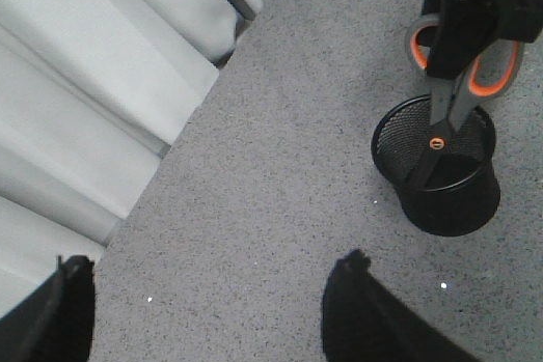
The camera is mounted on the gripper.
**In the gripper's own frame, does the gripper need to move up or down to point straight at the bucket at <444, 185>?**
Down.

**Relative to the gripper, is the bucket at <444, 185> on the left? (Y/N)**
N.

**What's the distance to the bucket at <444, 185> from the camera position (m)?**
Approximately 0.378 m.

